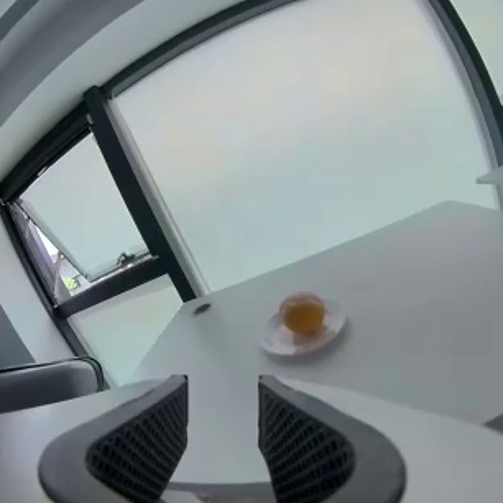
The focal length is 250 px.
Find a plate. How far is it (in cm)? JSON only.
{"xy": [280, 344], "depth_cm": 38.2}
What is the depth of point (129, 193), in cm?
103.6
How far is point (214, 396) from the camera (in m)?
0.33
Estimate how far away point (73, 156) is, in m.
1.14
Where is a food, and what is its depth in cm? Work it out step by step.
Pixel: (303, 311)
Opposite edges: (281, 315), (324, 315)
Size in the image = 324 - 281 = 43 px
Physical size ≈ 6.4 cm
Depth = focal length · physical size / size in the image = 250 · 6.4 / 43 = 37.2 cm
